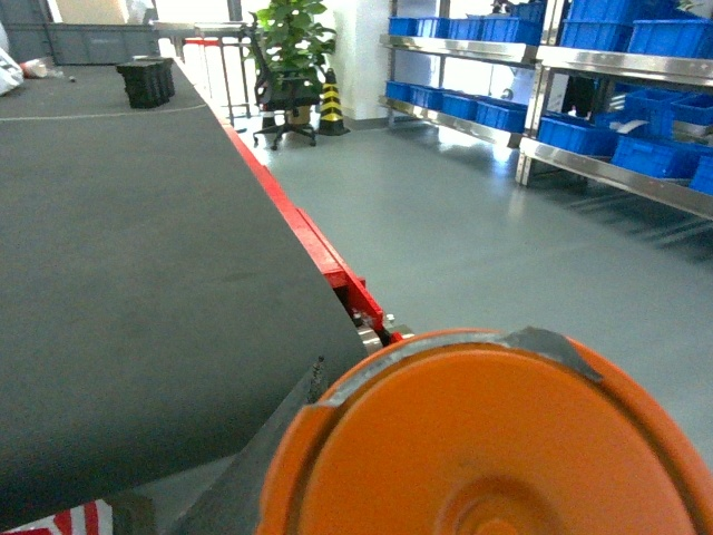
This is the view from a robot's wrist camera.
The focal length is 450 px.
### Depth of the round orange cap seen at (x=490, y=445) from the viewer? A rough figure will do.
The depth is 8 cm.

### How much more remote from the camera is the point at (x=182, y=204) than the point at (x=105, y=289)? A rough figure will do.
Around 24 cm deeper.

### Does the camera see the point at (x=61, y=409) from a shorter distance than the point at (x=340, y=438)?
no

